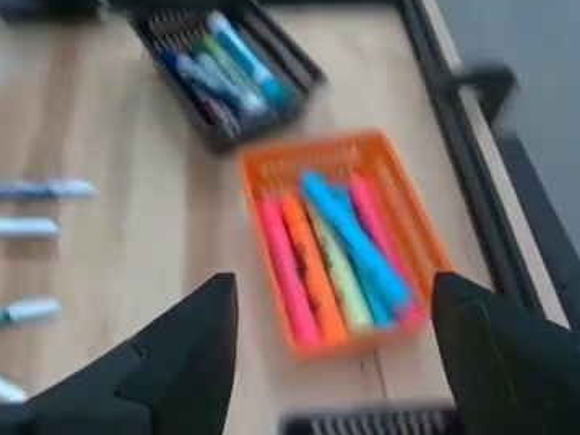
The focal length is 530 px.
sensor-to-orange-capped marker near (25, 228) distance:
38.6 cm
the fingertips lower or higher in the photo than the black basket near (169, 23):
lower
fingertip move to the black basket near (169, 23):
left 11.7 cm, up 3.6 cm and forward 41.3 cm
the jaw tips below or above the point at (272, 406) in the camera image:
above
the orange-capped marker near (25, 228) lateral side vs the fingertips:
left
